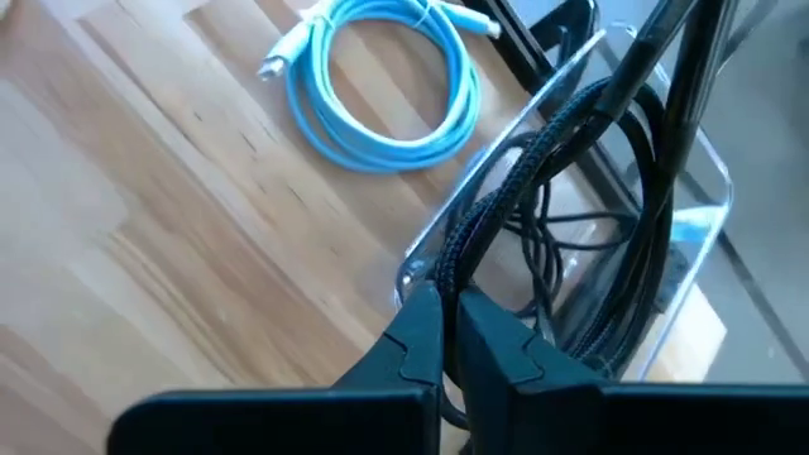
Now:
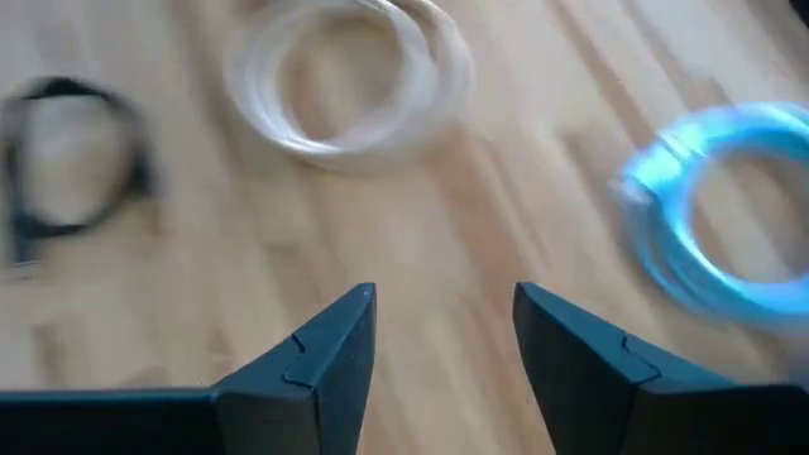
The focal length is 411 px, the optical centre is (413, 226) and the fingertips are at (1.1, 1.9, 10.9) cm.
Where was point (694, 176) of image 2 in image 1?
[326, 40]
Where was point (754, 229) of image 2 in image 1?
[394, 89]
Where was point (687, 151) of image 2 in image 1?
[313, 15]
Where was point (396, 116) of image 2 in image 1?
out of view
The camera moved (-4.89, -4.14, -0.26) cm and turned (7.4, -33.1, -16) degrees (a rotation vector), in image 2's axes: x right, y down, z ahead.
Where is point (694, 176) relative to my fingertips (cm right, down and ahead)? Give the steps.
In image 1: (326, 40)
Lens distortion: small
With the camera's turn undone = (326, 40) rotated by (-7.4, 33.1, 16) degrees = (619, 107)
Disparity in x = 619 - 694 = -75 px
Pixels from centre = 619 - 413 = 206 px
Depth = (focal length * move right - pixels from centre * move ahead) / disparity = (411 * (-4.89) - 206 * (-0.26)) / (-75) = (-2009.79 - (-53.56)) / (-75) = -1956.23 / (-75) = 26.1 cm
Right of the camera ~ 18.0 cm
Down from the camera ~ -3.3 cm
Offset = (right, down, depth) - fingertips = (18.0, -3.3, 26.1) - (1.1, 1.9, 10.9) = (16.9, -5.2, 15.2) cm
Is that point where the fingertips would close? no
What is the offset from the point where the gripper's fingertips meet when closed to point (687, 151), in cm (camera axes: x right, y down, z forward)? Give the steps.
In image 1: (313, 15)
Lens distortion: small
With the camera's turn undone = (313, 15) rotated by (-7.4, 33.1, 16) degrees = (611, 82)
Disparity in x = 611 - 687 = -76 px
Pixels from centre = 611 - 413 = 198 px
Depth = (focal length * move right - pixels from centre * move ahead) / disparity = (411 * (-4.89) - 198 * (-0.26)) / (-76) = (-2009.79 - (-51.48)) / (-76) = -1958.31 / (-76) = 25.8 cm
Right of the camera = (x - centre x) * depth / focal length = (687 - 413) * 25.8 / 411 = 17.2 cm
Down from the camera = (y - centre y) * depth / focal length = (151 - 226) * 25.8 / 411 = -4.7 cm
Offset = (right, down, depth) - fingertips = (17.2, -4.7, 25.8) - (1.1, 1.9, 10.9) = (16.1, -6.6, 14.9) cm
Is that point where the fingertips would close? no
